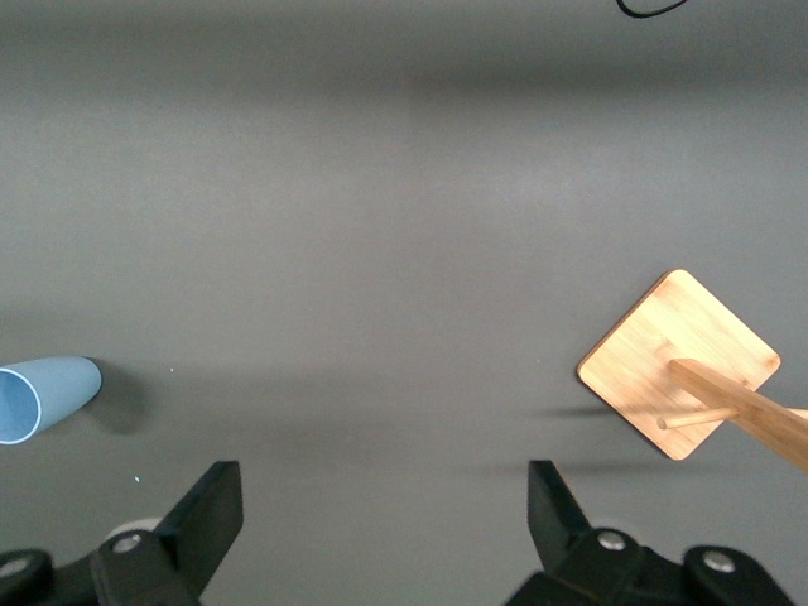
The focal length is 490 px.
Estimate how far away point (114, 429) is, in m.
0.603
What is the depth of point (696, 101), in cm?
50.7
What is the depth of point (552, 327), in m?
0.548
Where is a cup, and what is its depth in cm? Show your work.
Position in the image: (44, 399)
Edges: (42, 358), (53, 424)
Size in the image = sqrt((53 - 42)**2 + (424 - 358)**2) = 67 px
True size ~ 7.5 cm
Depth = focal length * true size / size in the image = 490 * 7.5 / 67 = 54.9 cm
